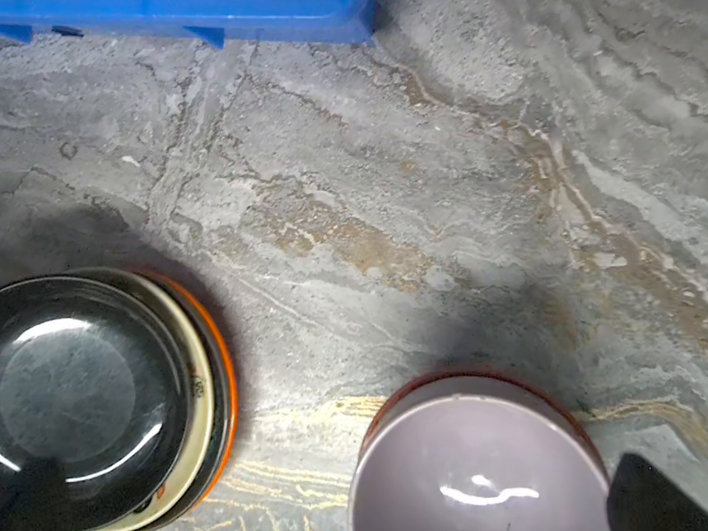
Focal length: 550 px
[INFO] pixel (564, 120) depth from viewpoint: 30.4 cm
[INFO] sensor-to-pixel (587, 321) distance: 31.4 cm
[INFO] dist pixel (197, 215) to pixel (144, 184): 4.4 cm
[INFO] pixel (329, 440) depth (from camera): 35.5 cm
